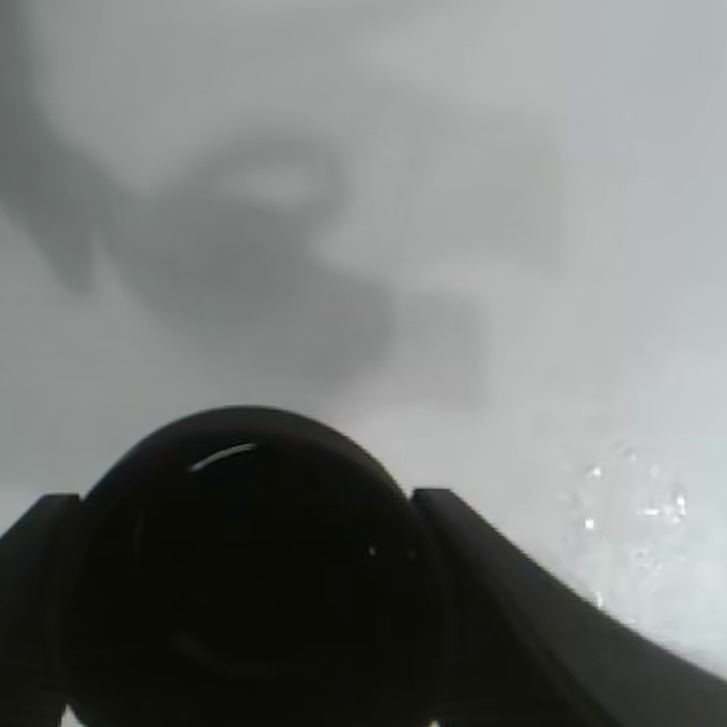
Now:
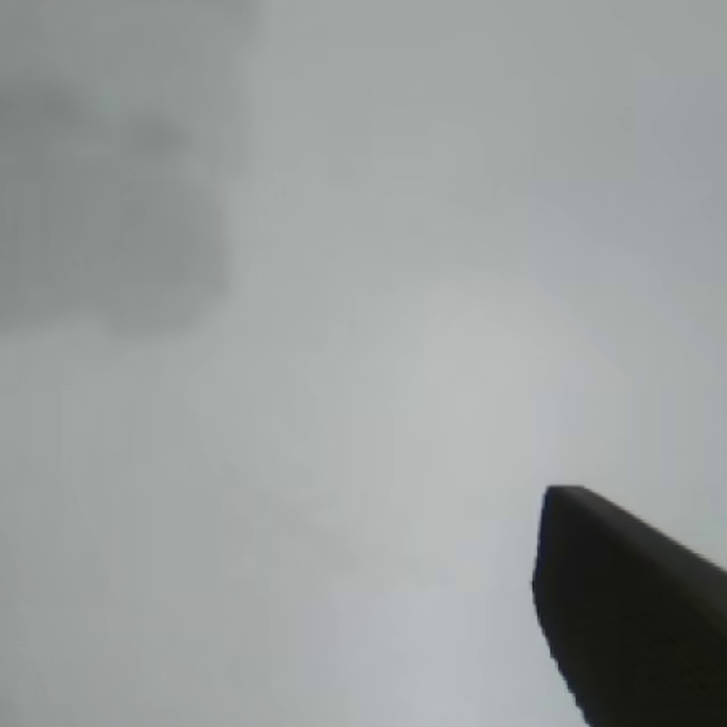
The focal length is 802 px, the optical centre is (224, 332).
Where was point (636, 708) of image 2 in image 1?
on the gripper
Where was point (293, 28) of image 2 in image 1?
out of view
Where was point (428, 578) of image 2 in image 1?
out of view
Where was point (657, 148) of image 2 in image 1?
out of view
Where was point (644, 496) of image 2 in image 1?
out of view
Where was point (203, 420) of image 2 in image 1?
out of view
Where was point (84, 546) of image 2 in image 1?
out of view
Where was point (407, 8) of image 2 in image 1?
out of view
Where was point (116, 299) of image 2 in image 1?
out of view
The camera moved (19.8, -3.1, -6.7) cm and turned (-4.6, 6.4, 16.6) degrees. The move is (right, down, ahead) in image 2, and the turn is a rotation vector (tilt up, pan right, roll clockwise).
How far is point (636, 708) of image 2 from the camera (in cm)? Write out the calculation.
Match in image 1: it moves with the camera, so can't triangulate
Depth ≈ 9.5 cm
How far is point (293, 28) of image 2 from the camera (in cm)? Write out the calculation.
Match in image 1: out of view, so can't triangulate
Depth ≈ 25.1 cm
